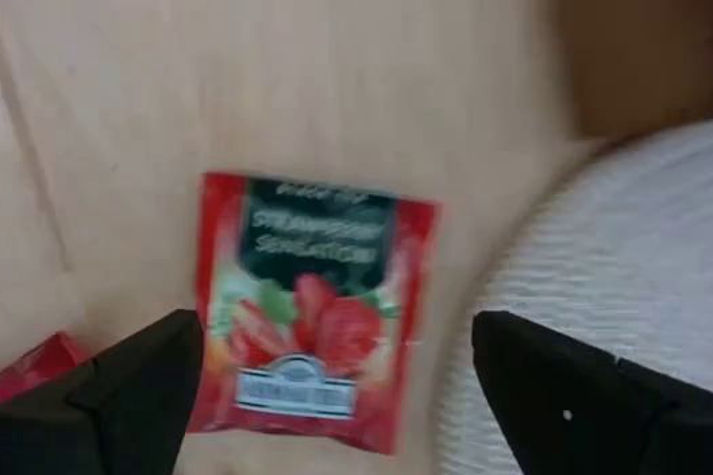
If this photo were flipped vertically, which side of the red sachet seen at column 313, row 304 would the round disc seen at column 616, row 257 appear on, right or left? right
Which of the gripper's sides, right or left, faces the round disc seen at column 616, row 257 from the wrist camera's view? right
